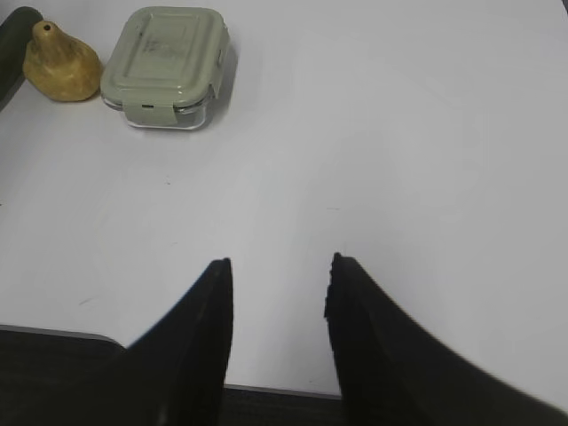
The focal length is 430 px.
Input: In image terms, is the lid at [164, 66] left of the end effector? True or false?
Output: true
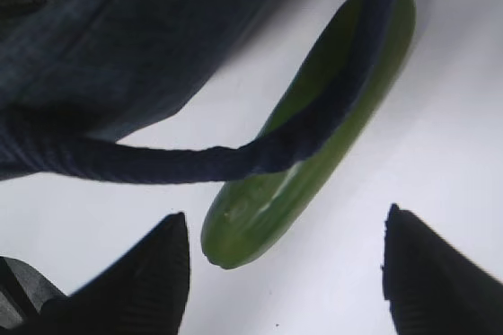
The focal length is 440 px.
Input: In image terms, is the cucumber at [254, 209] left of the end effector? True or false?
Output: true
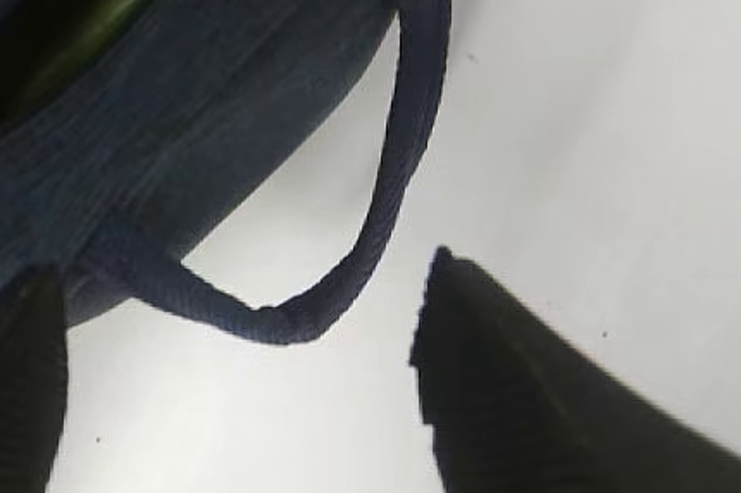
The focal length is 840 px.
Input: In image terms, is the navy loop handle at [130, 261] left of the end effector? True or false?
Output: true
